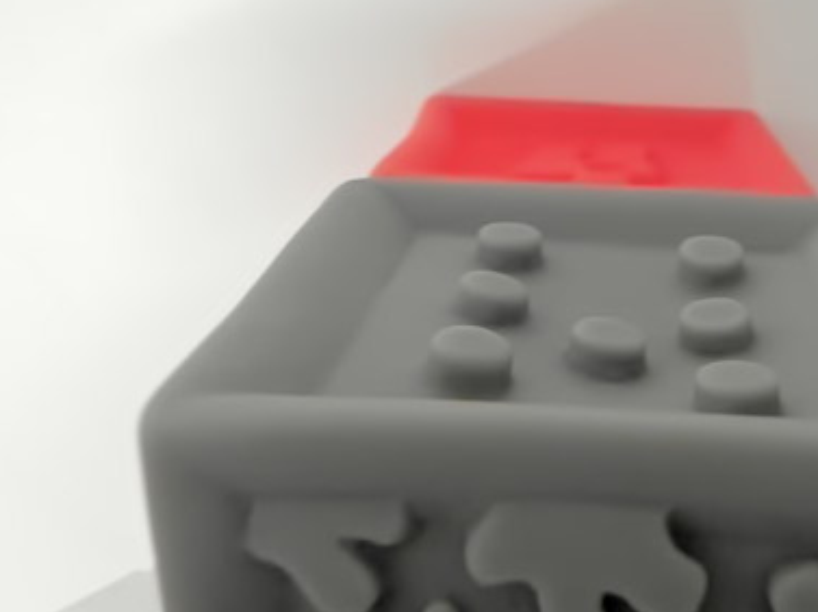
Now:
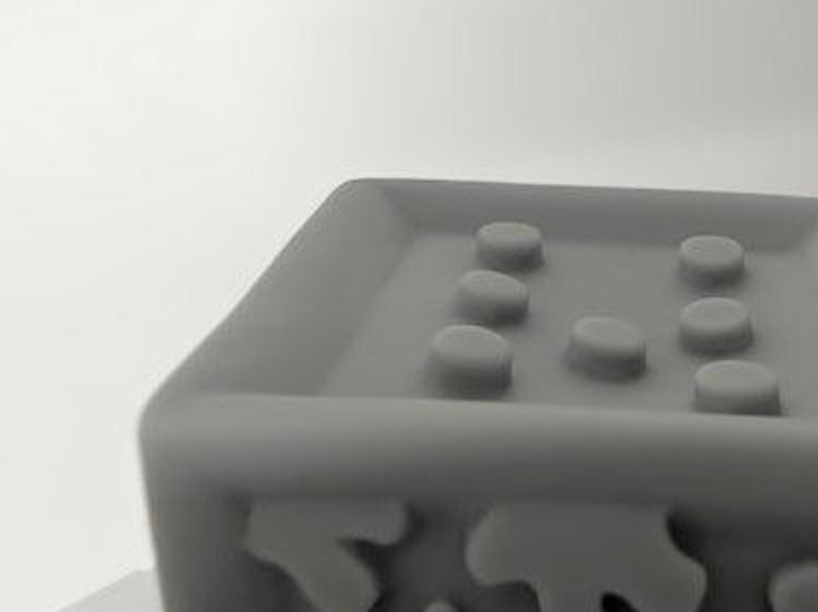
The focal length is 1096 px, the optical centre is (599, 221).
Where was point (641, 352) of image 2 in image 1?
moved
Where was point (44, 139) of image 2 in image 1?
out of view
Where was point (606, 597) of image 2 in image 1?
on the gripper
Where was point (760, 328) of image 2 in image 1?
moved
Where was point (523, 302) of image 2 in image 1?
moved
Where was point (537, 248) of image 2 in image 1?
moved
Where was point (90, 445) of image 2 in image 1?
out of view
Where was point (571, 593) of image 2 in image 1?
moved
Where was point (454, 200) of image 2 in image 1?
moved
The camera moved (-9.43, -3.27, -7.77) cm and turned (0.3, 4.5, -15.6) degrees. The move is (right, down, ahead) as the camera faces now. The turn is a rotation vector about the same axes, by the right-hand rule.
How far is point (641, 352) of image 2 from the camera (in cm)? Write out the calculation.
Same point in image 1: it moved, so can't triangulate
Estimated depth ≈ 7.9 cm
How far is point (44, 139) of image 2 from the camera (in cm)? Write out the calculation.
Same point in image 1: out of view, so can't triangulate
Estimated depth ≈ 24.4 cm
